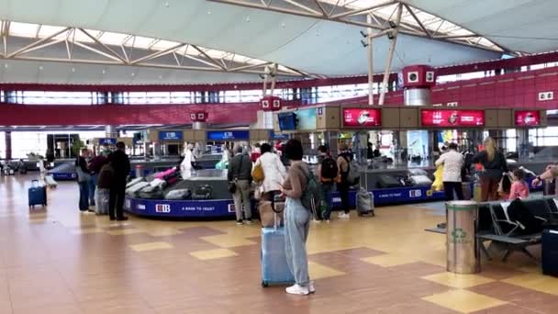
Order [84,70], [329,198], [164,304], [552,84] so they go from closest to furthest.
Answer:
[164,304]
[329,198]
[552,84]
[84,70]

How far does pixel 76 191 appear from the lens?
20.6 meters

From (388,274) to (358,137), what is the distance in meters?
8.36

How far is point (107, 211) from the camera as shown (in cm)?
1299

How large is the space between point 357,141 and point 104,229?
284 inches

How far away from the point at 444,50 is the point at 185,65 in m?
19.2

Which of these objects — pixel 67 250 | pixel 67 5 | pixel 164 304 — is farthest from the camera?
pixel 67 5

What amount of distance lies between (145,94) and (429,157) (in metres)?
34.2

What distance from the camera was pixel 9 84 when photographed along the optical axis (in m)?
40.8

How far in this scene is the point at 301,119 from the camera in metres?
14.4

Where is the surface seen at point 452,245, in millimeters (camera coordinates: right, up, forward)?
(2146, -1093, 6480)

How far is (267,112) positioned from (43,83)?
18.1 metres

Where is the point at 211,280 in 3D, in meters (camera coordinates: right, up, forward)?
(-0.82, -1.50, 6.37)

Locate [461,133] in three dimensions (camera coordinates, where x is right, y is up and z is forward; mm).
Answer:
(5816, 747, 16766)

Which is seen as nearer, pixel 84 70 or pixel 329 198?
pixel 329 198

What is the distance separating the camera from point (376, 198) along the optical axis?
13.7m

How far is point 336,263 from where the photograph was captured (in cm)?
712

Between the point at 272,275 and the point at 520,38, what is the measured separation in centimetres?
2854

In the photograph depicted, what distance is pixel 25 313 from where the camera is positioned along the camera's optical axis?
523cm

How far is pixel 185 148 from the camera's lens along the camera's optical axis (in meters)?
30.0

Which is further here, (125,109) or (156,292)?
(125,109)

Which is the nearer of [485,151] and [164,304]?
[164,304]

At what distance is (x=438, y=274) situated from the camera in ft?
21.0
